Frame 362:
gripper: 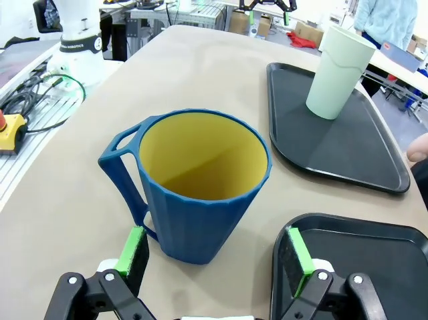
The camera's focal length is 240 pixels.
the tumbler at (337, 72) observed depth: 0.333 metres.
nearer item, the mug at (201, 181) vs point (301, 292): Point (301, 292).
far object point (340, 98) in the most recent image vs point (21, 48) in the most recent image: Point (21, 48) in the most recent image.
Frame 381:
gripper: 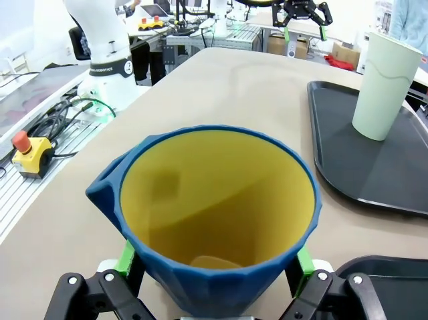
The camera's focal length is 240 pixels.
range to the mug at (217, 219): 0.148 metres.
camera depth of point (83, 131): 0.575 metres.
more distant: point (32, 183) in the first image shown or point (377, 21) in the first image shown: Point (377, 21) in the first image shown.
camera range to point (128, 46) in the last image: 0.559 metres.
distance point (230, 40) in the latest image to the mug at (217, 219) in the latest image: 1.492 metres.
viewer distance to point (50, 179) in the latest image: 0.437 metres.
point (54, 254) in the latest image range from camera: 0.177 metres.
